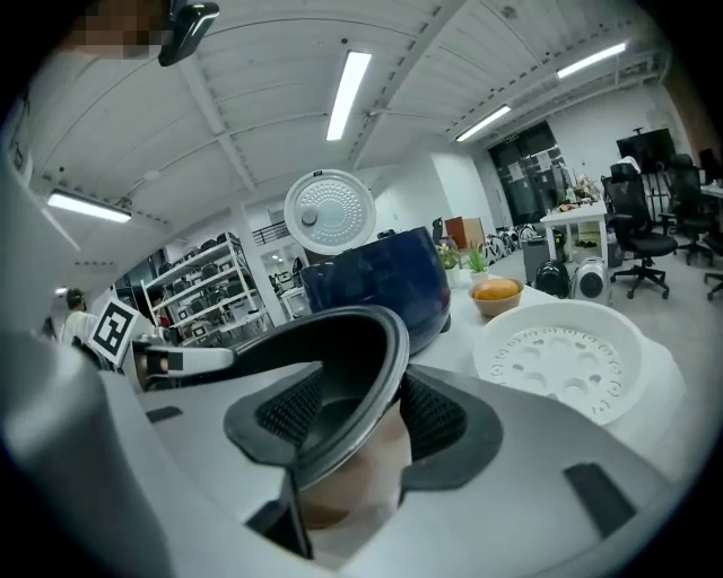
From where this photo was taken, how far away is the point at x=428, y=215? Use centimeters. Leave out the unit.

341

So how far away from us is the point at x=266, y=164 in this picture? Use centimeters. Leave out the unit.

222

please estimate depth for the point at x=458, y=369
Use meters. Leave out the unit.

0.22

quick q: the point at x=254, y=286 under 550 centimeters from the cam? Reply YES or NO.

YES

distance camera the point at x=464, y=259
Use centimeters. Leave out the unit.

271

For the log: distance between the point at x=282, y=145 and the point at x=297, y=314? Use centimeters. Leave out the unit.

264

